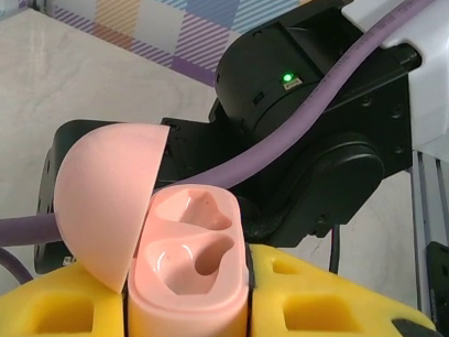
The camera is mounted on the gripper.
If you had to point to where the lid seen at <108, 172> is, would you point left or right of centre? left
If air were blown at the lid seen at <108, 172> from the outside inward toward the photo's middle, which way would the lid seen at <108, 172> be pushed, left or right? right
